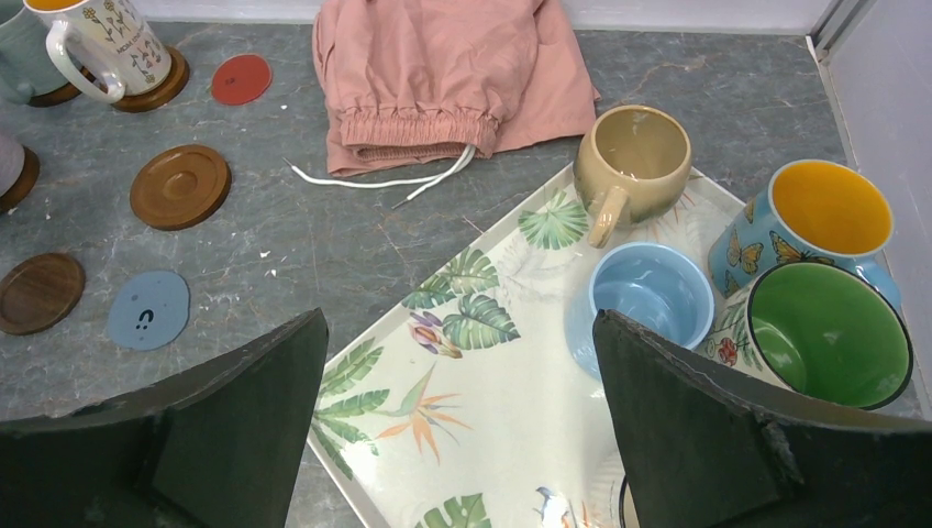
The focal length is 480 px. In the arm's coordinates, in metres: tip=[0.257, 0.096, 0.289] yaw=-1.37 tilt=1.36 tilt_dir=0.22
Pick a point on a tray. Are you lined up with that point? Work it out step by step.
Tray: pixel (461, 437)
Where the gripper would land if it went straight down: (485, 435)
Offset right in the image ≈ -0.020 m
Offset up in the image ≈ -0.002 m
Image right, in the arm's axes = (cos(yaw), sin(yaw)) = (cos(-1.37), sin(-1.37)) = (0.199, -0.980)
Image up, in the arm's axes = (-sin(yaw), cos(yaw)) = (0.980, 0.199)
Move = offset right × image right + offset up × image up = -0.020 × (0.199, -0.980) + (-0.002) × (0.980, 0.199) = (-0.006, 0.019) m
Goal = tip + move = (0.257, 0.096) + (-0.006, 0.019) = (0.251, 0.115) m
Distance to move = √((-0.006)² + 0.019²) = 0.01992 m
Lined up (within 0.02 m)? 0.01992 < 0.02, so yes
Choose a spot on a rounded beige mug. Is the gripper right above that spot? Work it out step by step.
Rounded beige mug: pixel (619, 182)
Where the gripper would land if it went straight down: (485, 435)
Offset right in the image ≈ 0.118 m
Offset up in the image ≈ 0.188 m
Image right, in the arm's axes = (cos(yaw), sin(yaw)) = (cos(-1.37), sin(-1.37)) = (0.199, -0.980)
Image up, in the arm's axes = (-sin(yaw), cos(yaw)) = (0.980, 0.199)
Move = offset right × image right + offset up × image up = 0.118 × (0.199, -0.980) + 0.188 × (0.980, 0.199) = (0.208, -0.078) m
Goal = tip + move = (0.257, 0.096) + (0.208, -0.078) = (0.465, 0.018) m
Distance to move = √(0.208² + (-0.078)²) = 0.222 m
Lined up (within 0.02 m)? 0.222 ≥ 0.02, so no
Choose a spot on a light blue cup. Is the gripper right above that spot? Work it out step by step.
Light blue cup: pixel (648, 285)
Where the gripper would land if it went straight down: (485, 435)
Offset right in the image ≈ 0.147 m
Offset up in the image ≈ 0.120 m
Image right, in the arm's axes = (cos(yaw), sin(yaw)) = (cos(-1.37), sin(-1.37)) = (0.199, -0.980)
Image up, in the arm's axes = (-sin(yaw), cos(yaw)) = (0.980, 0.199)
Move = offset right × image right + offset up × image up = 0.147 × (0.199, -0.980) + 0.120 × (0.980, 0.199) = (0.147, -0.120) m
Goal = tip + move = (0.257, 0.096) + (0.147, -0.120) = (0.404, -0.024) m
Distance to move = √(0.147² + (-0.120)²) = 0.190 m
Lined up (within 0.02 m)? 0.190 ≥ 0.02, so no
